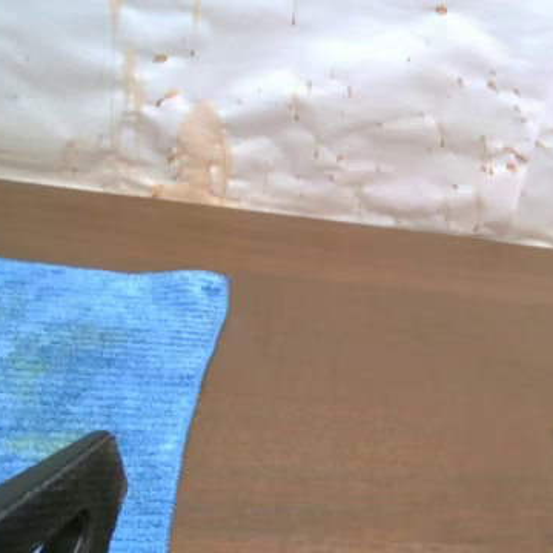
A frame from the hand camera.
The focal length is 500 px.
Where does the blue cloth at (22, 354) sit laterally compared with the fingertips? Left 225 millimeters
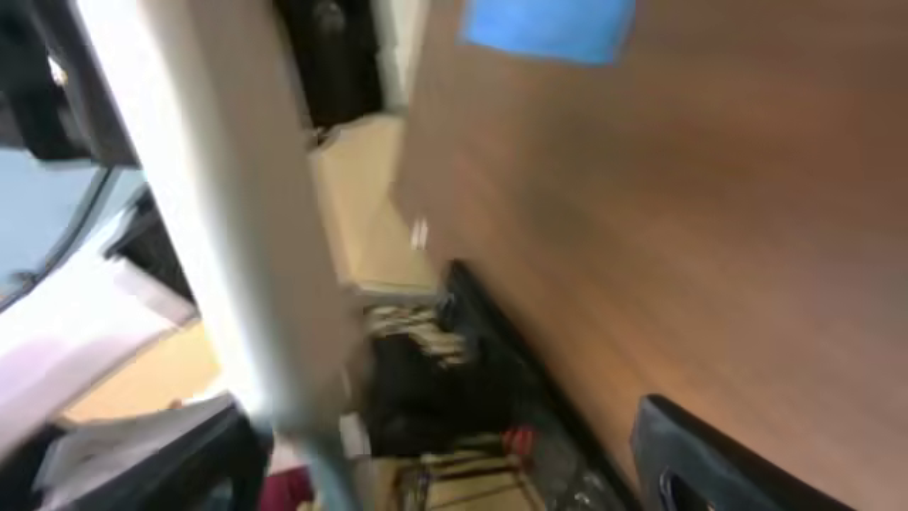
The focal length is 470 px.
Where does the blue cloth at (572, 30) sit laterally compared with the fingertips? Right 96 millimeters
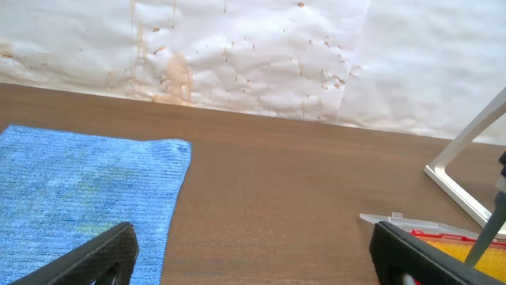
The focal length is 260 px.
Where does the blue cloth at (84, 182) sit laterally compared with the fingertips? Left 225 millimeters
